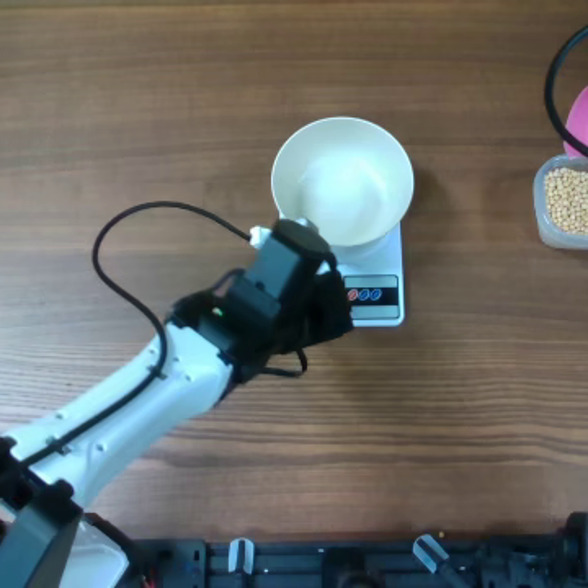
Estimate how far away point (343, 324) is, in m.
0.73
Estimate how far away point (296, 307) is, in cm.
70.2
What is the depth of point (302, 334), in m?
0.71
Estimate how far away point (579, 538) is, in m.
0.70
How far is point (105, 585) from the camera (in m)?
0.65
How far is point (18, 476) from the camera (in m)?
0.44
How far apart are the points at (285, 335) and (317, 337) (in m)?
0.07
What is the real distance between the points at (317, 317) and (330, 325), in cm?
1.8
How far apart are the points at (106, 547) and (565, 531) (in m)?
0.42
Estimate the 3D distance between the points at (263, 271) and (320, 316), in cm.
12.6
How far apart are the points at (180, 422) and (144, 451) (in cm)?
4.0
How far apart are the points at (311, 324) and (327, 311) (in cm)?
2.9
